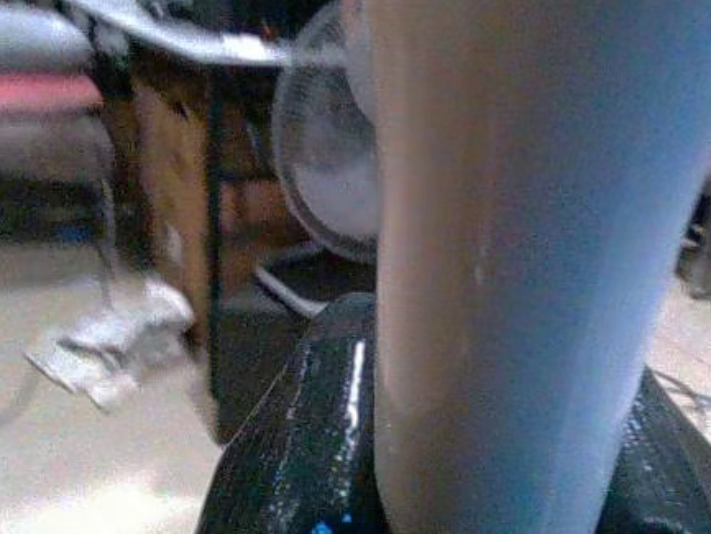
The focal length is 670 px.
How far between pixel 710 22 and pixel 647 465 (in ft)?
0.128

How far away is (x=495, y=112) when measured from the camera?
0.047 m

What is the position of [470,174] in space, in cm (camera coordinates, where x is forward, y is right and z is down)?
(5.0, 0.9, -0.7)

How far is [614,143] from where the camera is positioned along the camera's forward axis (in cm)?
4.6

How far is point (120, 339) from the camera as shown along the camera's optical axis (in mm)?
1266

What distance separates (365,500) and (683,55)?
4.4 cm

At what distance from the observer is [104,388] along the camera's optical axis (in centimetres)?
124.4

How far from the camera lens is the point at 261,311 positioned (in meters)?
1.053

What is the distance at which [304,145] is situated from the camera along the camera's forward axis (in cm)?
98.3

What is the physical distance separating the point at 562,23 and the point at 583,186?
12 millimetres

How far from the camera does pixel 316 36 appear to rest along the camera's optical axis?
3.044 feet

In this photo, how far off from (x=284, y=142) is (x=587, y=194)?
937mm

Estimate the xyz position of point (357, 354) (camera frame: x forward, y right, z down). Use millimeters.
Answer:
(70, 0, 9)

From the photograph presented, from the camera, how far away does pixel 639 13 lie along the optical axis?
42 mm

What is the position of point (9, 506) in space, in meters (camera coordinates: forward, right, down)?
(1.012, -0.510, 0.354)

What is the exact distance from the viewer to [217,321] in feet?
3.520
